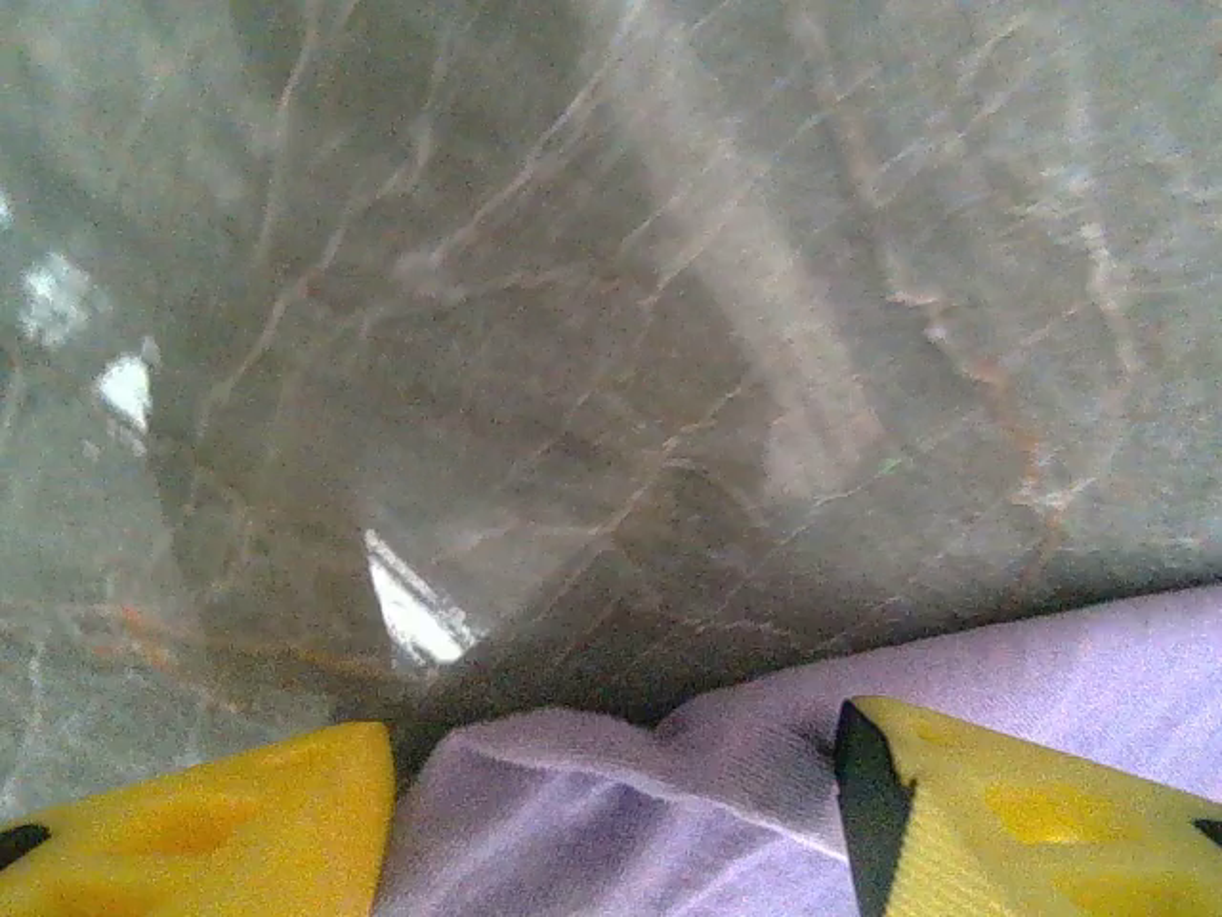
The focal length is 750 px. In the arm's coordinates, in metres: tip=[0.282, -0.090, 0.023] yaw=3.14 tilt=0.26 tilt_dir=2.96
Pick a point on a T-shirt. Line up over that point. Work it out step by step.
T-shirt: at (764, 765)
Spot straight below the gripper: (587, 665)
Gap right in the picture ≈ 0.021 m
Gap up in the picture ≈ -0.010 m
Picture right, in the arm's axes = (cos(yaw), sin(yaw)) = (cos(3.14), sin(3.14)) = (-1.000, 0.002)
Picture up, in the arm's axes = (-sin(yaw), cos(yaw)) = (-0.002, -1.000)
Move = gap right × picture right + gap up × picture up = 0.021 × (-1.000, 0.002) + (-0.010) × (-0.002, -1.000) = (-0.021, 0.010) m
Goal = tip + move = (0.282, -0.090) + (-0.021, 0.010) = (0.261, -0.080) m
Length of the move = √((-0.021)² + 0.010²) = 0.023 m
Lined up already (within 0.02 m)? 0.023 ≥ 0.02, so no
